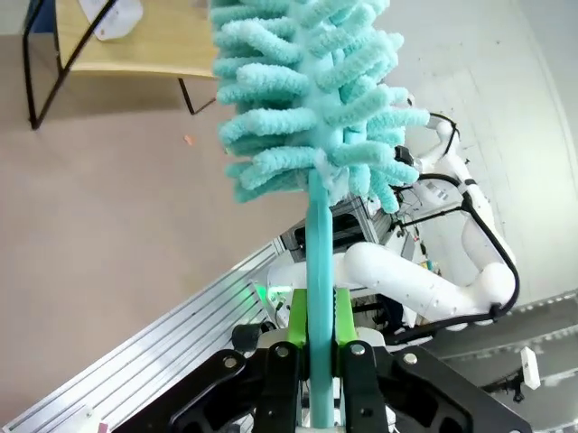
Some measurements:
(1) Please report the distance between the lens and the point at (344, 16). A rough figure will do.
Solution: 9 centimetres.
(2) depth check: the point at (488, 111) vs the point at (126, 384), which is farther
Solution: The point at (488, 111).
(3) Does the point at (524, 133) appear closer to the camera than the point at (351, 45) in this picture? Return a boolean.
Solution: False
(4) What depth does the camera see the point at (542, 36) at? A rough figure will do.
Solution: 202 centimetres.
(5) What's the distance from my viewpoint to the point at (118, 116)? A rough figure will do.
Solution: 56 centimetres.
